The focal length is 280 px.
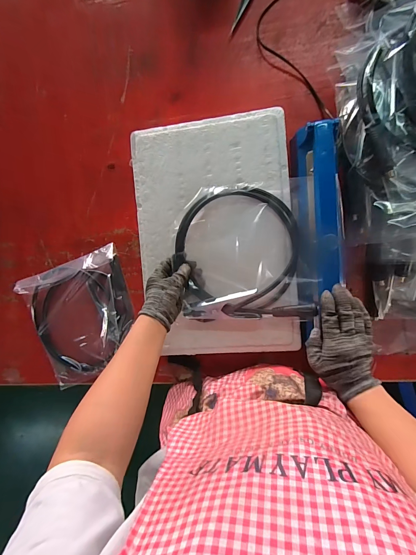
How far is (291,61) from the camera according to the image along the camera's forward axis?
0.53 meters

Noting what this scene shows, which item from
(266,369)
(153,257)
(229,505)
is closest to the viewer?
(229,505)

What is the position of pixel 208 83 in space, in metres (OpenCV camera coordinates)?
(0.000, -0.385, 0.563)

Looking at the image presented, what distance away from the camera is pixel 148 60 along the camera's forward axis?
0.57m

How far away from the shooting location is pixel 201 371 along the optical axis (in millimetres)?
571

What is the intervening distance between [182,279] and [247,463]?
0.29 metres

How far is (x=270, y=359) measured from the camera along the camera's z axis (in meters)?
0.55

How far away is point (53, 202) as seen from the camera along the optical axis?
617 millimetres

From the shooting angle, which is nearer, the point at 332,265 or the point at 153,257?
the point at 332,265

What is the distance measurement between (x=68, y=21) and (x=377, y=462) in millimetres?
887

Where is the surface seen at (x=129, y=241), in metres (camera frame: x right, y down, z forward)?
(-0.167, -0.077, 0.602)

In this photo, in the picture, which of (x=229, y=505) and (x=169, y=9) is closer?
(x=229, y=505)

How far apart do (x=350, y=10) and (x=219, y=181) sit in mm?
397

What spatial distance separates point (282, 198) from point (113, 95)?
0.41m

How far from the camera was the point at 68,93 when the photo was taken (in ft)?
1.99

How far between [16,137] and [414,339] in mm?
909

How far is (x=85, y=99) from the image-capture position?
1.972 feet

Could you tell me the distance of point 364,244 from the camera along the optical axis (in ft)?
1.65

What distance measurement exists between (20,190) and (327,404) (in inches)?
28.45

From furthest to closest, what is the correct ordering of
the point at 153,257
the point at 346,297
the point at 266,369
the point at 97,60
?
1. the point at 97,60
2. the point at 153,257
3. the point at 266,369
4. the point at 346,297

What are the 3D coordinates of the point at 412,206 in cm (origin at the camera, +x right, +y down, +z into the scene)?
(32.3, -11.3, 44.8)

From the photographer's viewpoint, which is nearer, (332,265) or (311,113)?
(332,265)

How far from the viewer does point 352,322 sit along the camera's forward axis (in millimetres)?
404
